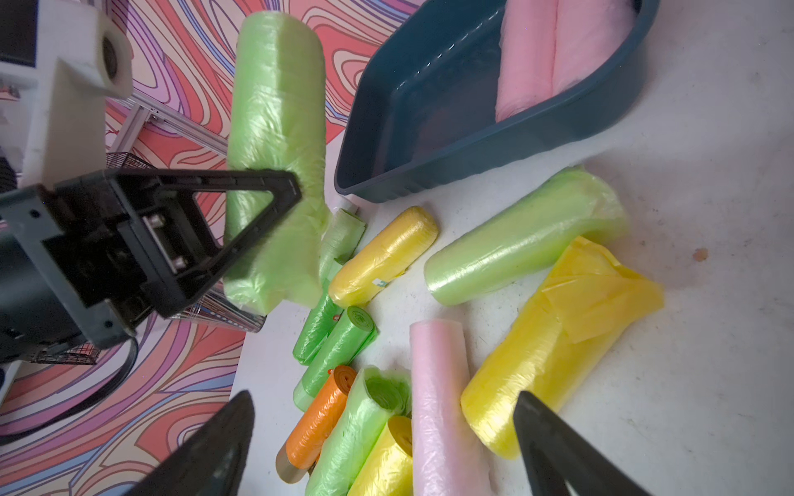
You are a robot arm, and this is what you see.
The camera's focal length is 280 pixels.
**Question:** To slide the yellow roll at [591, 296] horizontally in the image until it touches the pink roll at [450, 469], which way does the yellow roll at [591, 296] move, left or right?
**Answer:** left

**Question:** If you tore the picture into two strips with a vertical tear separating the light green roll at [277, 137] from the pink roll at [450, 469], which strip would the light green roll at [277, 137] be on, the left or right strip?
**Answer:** left

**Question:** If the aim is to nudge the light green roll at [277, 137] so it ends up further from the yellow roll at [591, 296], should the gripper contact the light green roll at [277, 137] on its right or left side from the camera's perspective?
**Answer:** right

